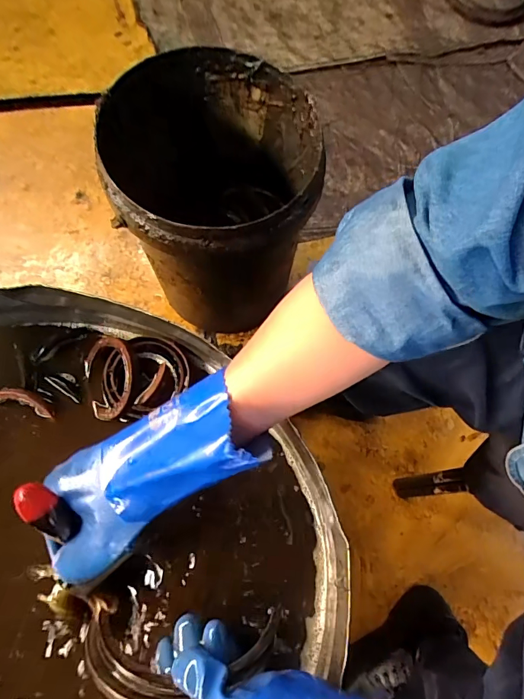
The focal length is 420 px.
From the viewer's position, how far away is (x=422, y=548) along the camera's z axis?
67.4 centimetres

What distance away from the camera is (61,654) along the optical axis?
1.221 feet

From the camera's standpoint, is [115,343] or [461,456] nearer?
[115,343]

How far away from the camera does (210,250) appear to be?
0.52 meters

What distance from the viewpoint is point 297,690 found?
0.28 meters

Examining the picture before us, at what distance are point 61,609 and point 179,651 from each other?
0.12 meters

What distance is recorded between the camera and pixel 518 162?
0.635 feet

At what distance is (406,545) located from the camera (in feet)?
2.21

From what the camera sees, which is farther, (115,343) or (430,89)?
(430,89)

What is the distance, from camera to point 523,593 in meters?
0.65

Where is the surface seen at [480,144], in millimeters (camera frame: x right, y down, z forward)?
(127, -118, 247)

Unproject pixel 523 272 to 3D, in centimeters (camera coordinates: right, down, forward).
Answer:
(13.5, -3.9, 21.2)

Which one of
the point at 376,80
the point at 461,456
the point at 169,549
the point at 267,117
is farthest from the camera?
the point at 376,80

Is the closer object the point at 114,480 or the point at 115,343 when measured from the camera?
the point at 114,480

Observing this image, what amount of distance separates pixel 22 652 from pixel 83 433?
205 mm

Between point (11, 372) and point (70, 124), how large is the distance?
2.271 feet

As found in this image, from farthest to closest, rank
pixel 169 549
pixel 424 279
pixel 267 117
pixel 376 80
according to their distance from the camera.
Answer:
1. pixel 376 80
2. pixel 267 117
3. pixel 169 549
4. pixel 424 279

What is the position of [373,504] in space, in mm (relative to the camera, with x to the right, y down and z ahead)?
(197, 273, 701)

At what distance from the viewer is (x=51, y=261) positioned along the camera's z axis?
2.843ft

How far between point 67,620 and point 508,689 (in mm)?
401

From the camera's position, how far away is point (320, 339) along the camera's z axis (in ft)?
0.92

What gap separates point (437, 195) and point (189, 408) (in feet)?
0.69

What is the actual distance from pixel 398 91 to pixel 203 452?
897 millimetres
